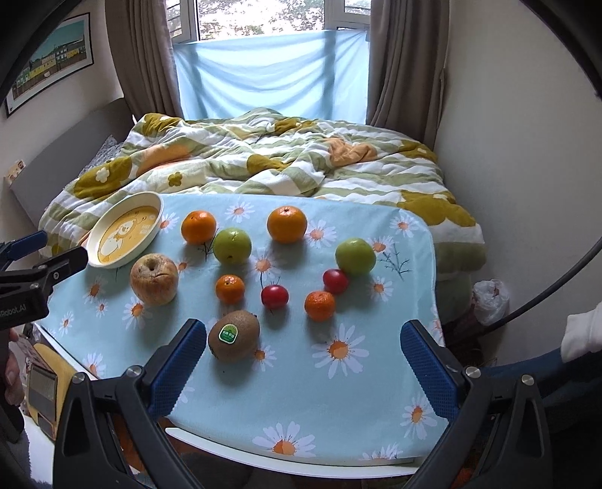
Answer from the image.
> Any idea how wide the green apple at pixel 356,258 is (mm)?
about 49 millimetres
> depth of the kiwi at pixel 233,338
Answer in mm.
about 222 millimetres
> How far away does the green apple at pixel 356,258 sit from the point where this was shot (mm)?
about 279 millimetres
